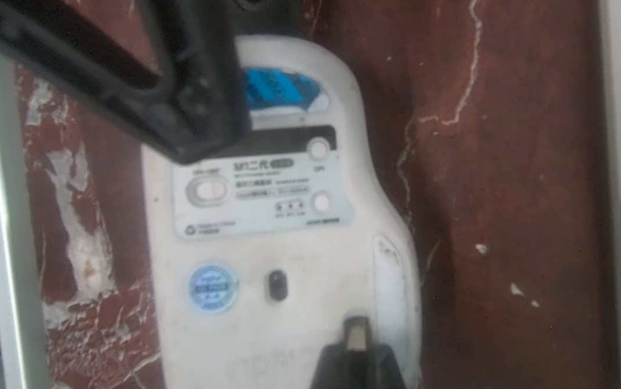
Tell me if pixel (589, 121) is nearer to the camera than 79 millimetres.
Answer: Nope
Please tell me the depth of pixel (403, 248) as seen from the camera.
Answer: The camera is 97 millimetres from pixel (403, 248).
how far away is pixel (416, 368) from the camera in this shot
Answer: Maybe 104 millimetres.
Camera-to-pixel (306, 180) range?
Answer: It's roughly 96 millimetres from the lens.
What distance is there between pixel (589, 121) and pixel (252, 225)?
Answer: That's roughly 98 millimetres.
